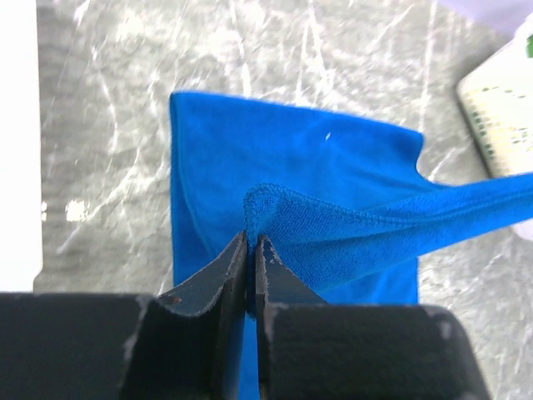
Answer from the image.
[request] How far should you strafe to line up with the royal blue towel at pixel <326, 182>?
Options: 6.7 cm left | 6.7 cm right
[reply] 6.7 cm right
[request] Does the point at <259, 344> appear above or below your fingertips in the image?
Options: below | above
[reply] below
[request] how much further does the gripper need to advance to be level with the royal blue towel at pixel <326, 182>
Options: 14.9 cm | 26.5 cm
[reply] 14.9 cm
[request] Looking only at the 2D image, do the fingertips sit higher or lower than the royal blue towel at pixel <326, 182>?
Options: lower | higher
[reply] lower
